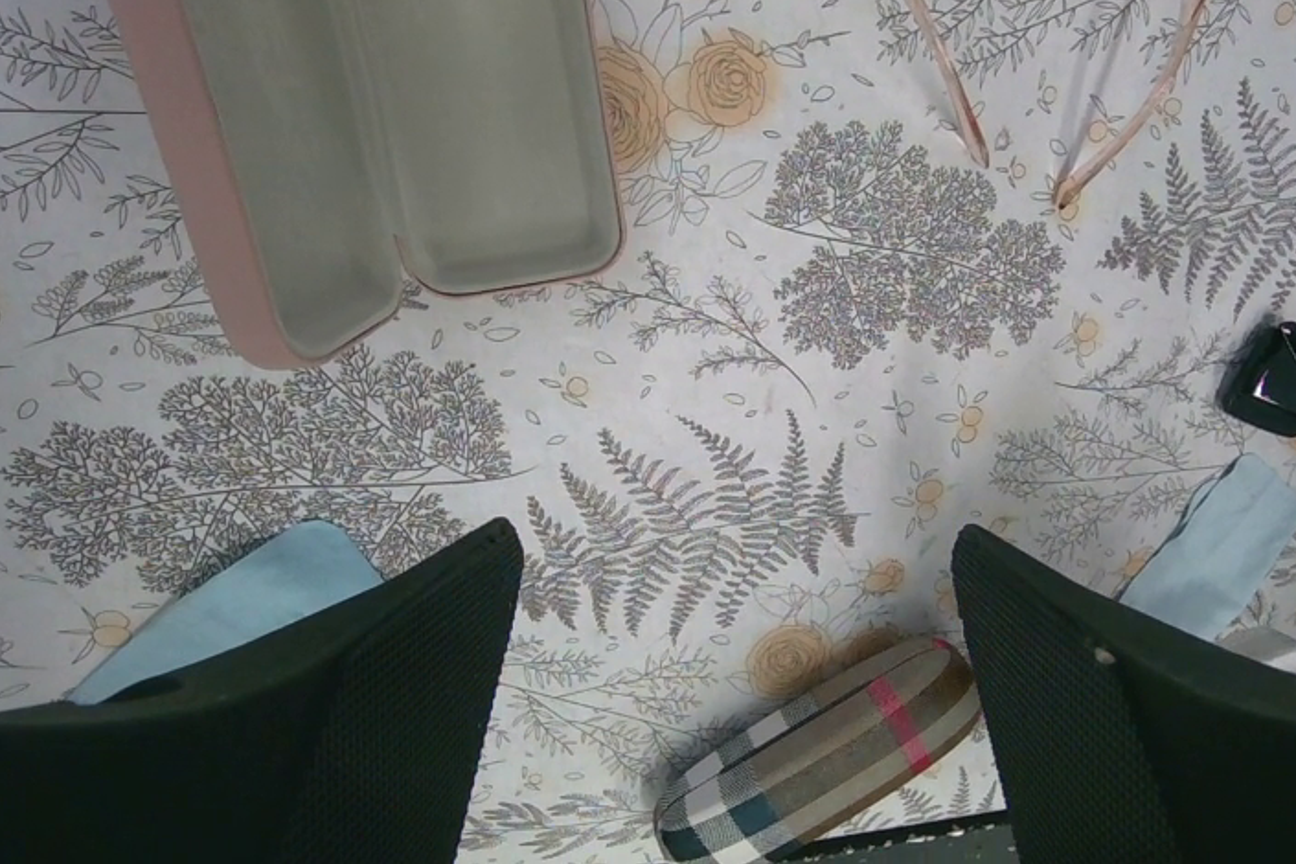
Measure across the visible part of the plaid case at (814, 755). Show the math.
Physical size ≈ 5.6 cm
Endpoints: (785, 708), (852, 815)
Size in the image = √((852 - 785)² + (815 - 708)²) = 126 px
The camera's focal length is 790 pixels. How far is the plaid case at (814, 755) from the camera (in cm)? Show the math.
Distance from the camera = focal length × physical size / size in the image = 790 × 5.6 / 126 = 35.1 cm
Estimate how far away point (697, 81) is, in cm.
25.7
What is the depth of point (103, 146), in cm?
22.1
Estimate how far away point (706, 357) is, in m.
0.292
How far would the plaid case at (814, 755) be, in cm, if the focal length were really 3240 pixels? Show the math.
Distance from the camera = focal length × physical size / size in the image = 3240 × 5.6 / 126 = 144.0 cm
